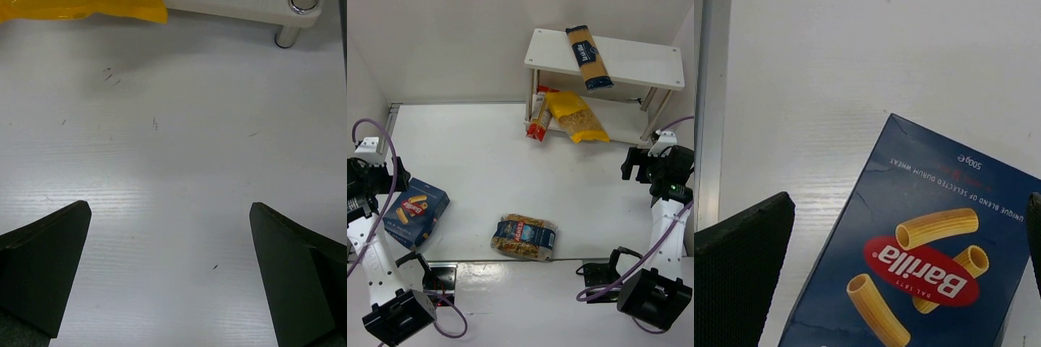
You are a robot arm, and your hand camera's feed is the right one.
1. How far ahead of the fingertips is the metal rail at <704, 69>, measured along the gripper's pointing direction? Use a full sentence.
The approach-axis offset between the TCP and the metal rail at <704, 69> is 22.0 cm.
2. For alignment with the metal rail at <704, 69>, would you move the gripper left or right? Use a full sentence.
In the photo, the metal rail at <704, 69> is found to the left of the gripper.
